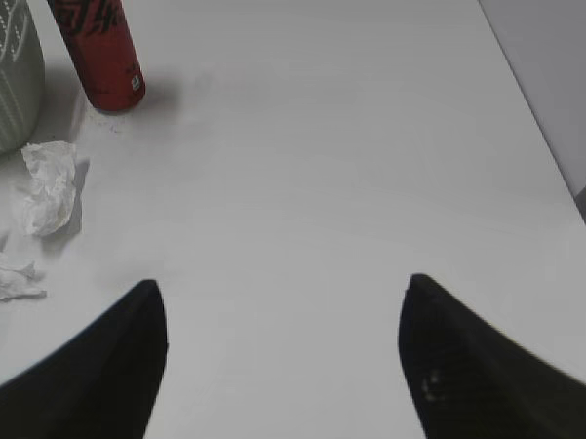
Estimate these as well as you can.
How far ahead along the tool axis is the basket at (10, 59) from the TCP in cm? 30.6 cm
how to center the jaws on the basket? left or right, up or down, how much
(in cm) 21.3 cm left; 2.8 cm up
